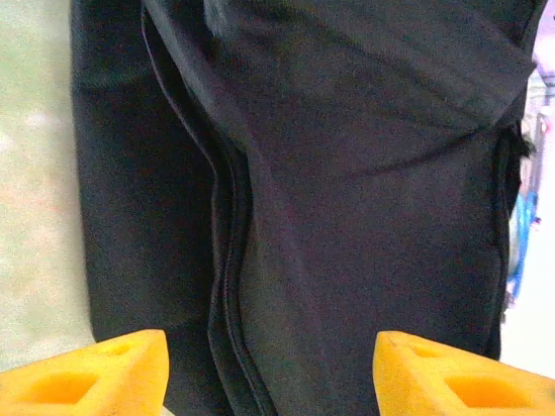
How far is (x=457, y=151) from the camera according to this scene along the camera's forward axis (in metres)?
0.258

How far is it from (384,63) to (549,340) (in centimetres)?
69.5

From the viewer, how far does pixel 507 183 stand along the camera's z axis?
0.300 m

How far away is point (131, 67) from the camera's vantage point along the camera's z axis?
15.3cm

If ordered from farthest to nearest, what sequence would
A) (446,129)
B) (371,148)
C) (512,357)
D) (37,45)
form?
(512,357) → (446,129) → (371,148) → (37,45)

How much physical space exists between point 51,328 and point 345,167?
0.489ft

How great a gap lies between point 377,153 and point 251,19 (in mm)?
106

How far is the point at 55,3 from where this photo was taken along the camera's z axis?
14.3cm

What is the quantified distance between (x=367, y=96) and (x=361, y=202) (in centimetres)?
5.6

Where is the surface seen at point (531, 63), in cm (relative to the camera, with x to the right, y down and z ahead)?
(13.5, -7.7, 21.2)

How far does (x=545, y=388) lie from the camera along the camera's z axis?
67 mm

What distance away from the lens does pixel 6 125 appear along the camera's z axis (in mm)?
135

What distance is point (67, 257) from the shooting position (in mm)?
153

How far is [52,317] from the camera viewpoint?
15.1 centimetres

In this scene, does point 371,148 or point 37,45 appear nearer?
point 37,45

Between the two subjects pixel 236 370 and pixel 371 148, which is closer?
pixel 236 370

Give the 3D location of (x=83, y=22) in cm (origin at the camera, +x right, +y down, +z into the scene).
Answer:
(-7.2, -6.9, 14.2)

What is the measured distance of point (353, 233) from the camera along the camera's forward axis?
0.212 meters

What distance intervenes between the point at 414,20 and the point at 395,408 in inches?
5.63

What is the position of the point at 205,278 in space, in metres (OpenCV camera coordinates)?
(-0.032, 0.031, 0.177)

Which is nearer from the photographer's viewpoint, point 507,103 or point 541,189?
point 507,103

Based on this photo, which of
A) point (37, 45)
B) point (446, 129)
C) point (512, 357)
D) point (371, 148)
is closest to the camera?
point (37, 45)

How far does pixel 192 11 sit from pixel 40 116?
68 mm
